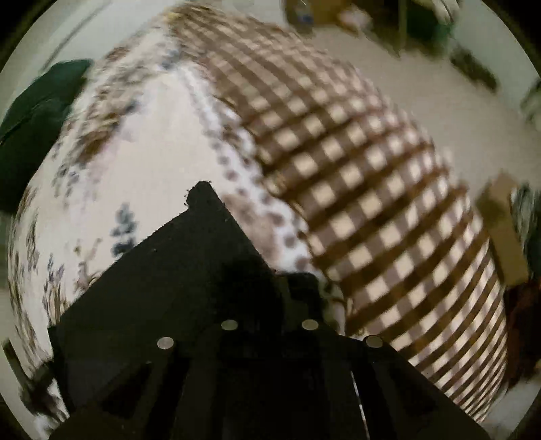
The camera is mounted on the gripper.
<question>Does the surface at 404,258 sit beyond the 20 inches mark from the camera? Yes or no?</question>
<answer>no</answer>
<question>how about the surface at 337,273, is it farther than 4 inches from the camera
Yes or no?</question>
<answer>yes</answer>
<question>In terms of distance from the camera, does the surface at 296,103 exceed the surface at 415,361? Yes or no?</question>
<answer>yes</answer>
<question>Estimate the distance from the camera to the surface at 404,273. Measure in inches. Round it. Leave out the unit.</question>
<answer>8</answer>
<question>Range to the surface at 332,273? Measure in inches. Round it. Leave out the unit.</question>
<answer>8</answer>
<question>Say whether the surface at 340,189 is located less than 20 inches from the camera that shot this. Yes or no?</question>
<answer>yes</answer>
